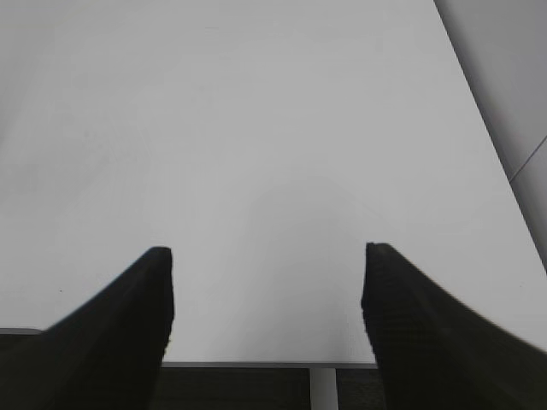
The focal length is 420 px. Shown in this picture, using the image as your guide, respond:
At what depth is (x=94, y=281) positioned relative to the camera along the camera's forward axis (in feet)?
1.197

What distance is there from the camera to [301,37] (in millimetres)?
582

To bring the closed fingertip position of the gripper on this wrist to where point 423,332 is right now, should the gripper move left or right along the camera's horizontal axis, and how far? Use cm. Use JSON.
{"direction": "right", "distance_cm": 3.0}

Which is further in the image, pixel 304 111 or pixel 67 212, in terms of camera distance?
pixel 304 111

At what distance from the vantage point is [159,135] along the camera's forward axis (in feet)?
1.530

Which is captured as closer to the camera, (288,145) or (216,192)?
(216,192)

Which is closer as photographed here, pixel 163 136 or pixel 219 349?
pixel 219 349

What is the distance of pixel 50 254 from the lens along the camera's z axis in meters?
0.378

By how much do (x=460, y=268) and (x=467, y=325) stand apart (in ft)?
1.116

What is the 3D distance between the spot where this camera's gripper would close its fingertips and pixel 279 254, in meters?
0.269

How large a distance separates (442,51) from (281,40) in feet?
0.721

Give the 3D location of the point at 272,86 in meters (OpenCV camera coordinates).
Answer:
(-0.004, -0.127, 0.521)

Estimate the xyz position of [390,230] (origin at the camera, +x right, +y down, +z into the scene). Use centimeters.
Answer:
(11.1, 4.0, 40.8)

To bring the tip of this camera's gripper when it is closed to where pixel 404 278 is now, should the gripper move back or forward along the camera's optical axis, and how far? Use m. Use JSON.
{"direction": "back", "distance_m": 0.025}

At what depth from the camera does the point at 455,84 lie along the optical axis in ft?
1.768

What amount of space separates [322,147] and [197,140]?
139mm

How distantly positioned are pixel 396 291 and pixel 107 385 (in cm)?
6.2

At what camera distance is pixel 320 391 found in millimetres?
1158

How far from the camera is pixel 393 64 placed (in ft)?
1.824

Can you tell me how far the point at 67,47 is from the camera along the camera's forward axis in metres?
0.547

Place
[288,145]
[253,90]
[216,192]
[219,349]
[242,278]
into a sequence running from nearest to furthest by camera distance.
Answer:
[219,349] < [242,278] < [216,192] < [288,145] < [253,90]

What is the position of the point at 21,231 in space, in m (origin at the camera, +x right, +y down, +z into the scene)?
(-0.234, 0.039, 0.390)

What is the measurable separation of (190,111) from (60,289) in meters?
0.234

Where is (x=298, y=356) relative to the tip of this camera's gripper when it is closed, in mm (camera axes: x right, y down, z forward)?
(20, 109, 216)

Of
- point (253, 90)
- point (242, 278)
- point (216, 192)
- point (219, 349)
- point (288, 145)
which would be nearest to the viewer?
point (219, 349)

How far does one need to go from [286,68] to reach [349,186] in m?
0.196

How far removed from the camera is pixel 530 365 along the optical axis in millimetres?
66
